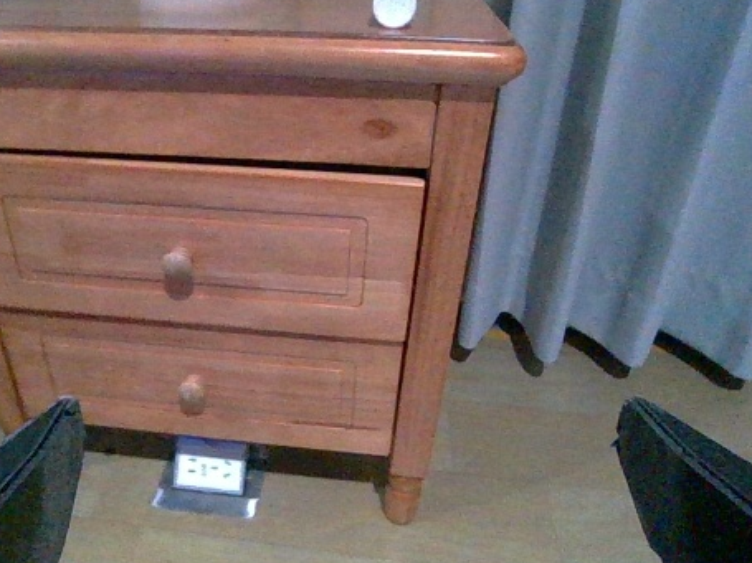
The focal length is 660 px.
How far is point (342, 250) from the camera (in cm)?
51.8
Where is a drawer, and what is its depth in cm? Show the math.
Location: (214, 383)
Endpoints: (12, 367), (396, 400)
Size in pixels = √((396 − 12)² + (400 − 367)²) = 385 px
True size ≈ 37.4 cm
Distance = focal length × true size ÷ size in pixels = 660 × 37.4 ÷ 385 = 64.1 cm
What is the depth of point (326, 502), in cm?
73.7
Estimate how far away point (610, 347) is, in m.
0.902
